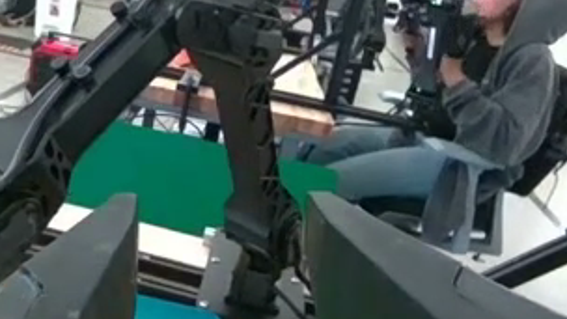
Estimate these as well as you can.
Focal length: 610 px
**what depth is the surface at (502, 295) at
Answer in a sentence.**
I'd say 7 cm.

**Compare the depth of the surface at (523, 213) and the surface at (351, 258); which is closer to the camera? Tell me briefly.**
The surface at (351, 258), by the look of it.

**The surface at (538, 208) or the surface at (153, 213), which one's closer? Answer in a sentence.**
I'd say the surface at (153, 213).

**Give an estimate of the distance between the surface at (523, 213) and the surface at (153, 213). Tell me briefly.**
Roughly 267 cm in a straight line.

